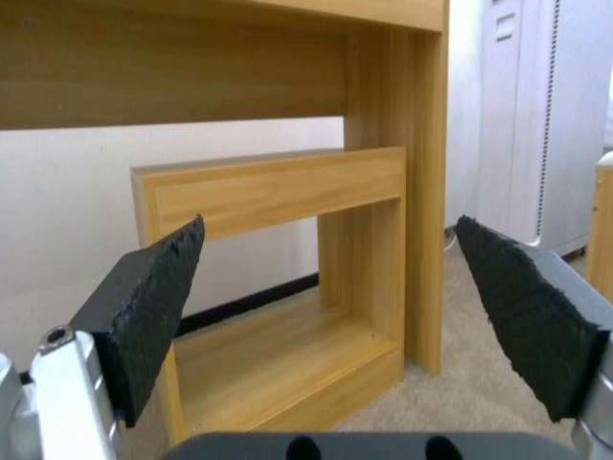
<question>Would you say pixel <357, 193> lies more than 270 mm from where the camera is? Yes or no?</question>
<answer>Yes</answer>
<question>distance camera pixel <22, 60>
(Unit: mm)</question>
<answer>541</answer>
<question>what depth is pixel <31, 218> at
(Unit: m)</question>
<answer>0.855</answer>
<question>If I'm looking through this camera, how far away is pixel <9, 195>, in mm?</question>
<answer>825</answer>
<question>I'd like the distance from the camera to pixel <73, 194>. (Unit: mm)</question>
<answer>893</answer>
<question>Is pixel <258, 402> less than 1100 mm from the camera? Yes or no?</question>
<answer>Yes</answer>
